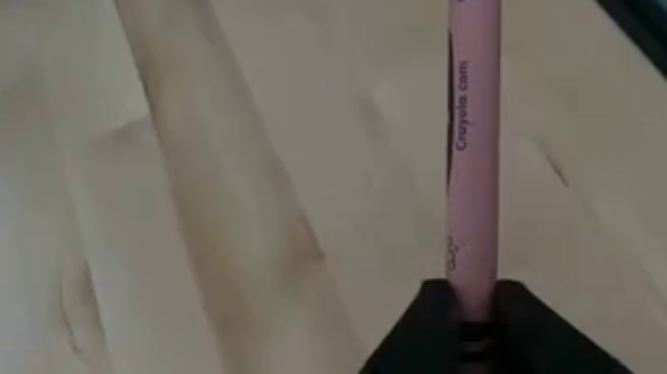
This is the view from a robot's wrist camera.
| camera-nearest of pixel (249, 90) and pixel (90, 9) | pixel (249, 90) |
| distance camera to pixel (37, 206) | 317 millimeters |
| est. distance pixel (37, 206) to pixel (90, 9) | 116 millimeters |
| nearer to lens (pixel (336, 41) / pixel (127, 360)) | pixel (127, 360) |
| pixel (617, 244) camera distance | 220 millimeters |
